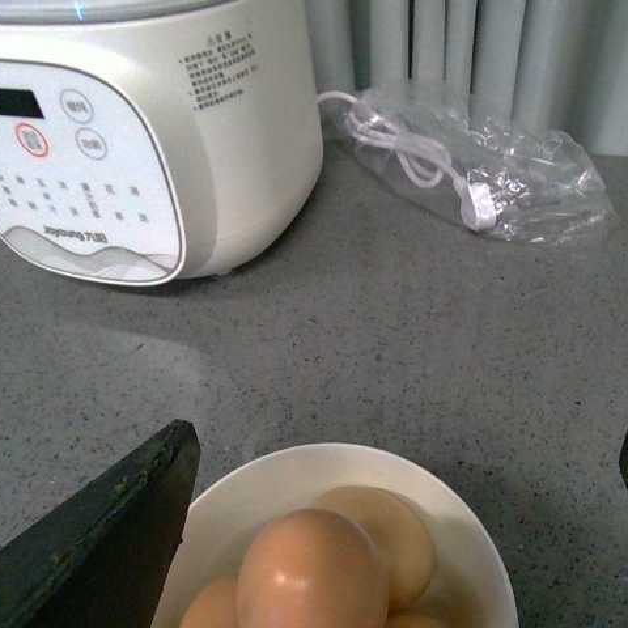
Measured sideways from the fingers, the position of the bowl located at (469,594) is 1in right.
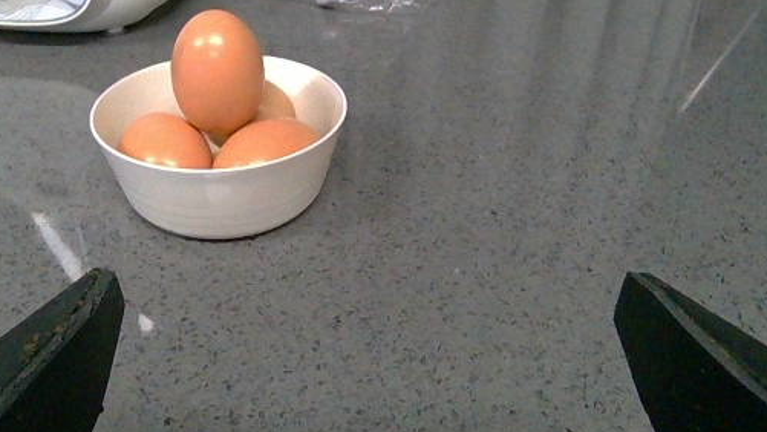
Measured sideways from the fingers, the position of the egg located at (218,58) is 2in left.
